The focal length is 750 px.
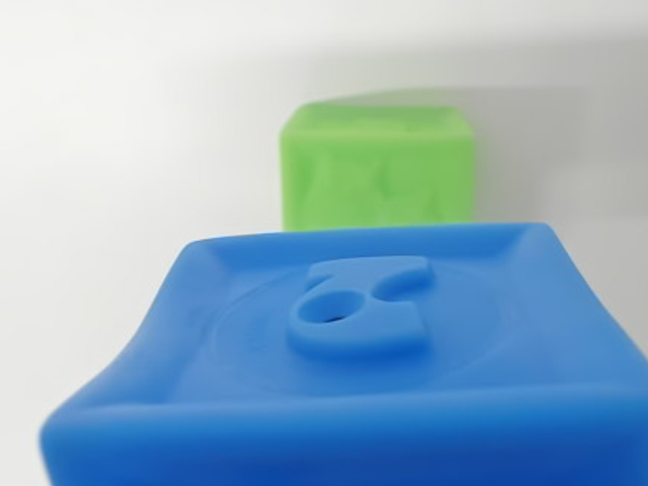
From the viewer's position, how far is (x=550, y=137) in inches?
9.83

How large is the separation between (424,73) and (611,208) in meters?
0.080

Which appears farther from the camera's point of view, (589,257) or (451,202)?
(589,257)

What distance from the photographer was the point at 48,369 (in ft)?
0.953

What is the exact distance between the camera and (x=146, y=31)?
0.252 meters

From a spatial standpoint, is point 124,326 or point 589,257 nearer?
point 589,257

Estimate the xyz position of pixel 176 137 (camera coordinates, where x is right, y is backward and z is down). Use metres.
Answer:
(-0.050, -0.261, -0.036)

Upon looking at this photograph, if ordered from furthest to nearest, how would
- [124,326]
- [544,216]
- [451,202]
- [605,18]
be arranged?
[124,326] > [544,216] > [605,18] > [451,202]

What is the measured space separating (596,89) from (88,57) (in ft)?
0.552

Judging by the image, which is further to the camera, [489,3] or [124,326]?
[124,326]

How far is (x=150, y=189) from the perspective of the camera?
0.267m

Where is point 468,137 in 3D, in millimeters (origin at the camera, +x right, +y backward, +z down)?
(39, -201, -29)

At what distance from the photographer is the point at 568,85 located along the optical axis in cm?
24.4

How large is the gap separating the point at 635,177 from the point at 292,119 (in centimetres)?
11.8

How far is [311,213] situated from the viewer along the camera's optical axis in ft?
0.692

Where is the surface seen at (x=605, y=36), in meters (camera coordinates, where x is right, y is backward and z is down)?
(0.092, -0.239, -0.067)

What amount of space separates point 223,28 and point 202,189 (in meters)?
0.055

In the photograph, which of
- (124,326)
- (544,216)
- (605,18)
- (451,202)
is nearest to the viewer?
(451,202)

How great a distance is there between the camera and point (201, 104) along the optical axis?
25.7 cm

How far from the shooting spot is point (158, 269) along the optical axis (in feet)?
0.904

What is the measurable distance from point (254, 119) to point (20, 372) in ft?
0.430

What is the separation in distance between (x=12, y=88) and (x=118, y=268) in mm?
69

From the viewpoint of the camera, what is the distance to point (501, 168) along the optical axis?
0.834 feet
